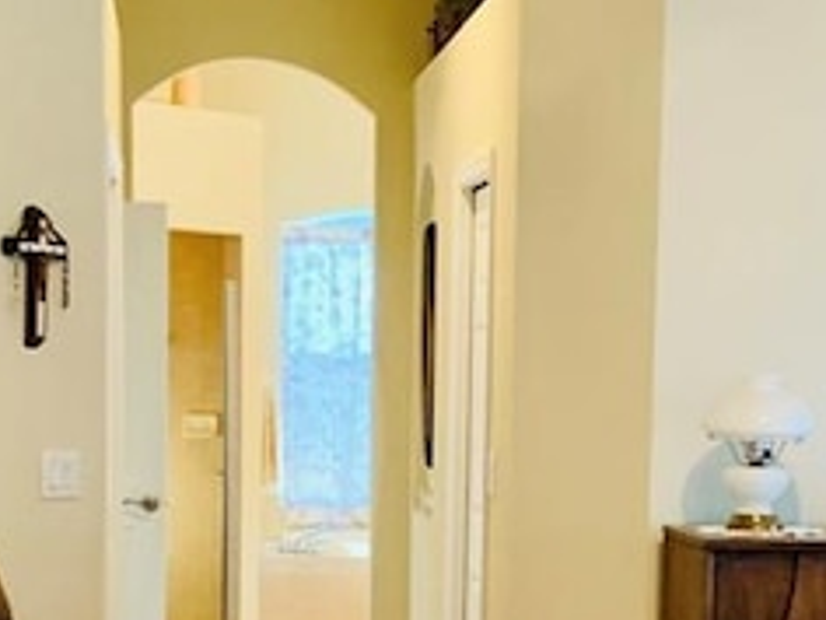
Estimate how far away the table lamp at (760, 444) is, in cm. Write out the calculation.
Opposite edges: (759, 375), (759, 531)
Physical size ≈ 37.6 cm
Apparent size = 531 − 375 = 156 px
Focal length ≈ 1980 px
Depth = focal length × physical size / apparent size = 1980 × 37.6 / 156 = 477.2 cm
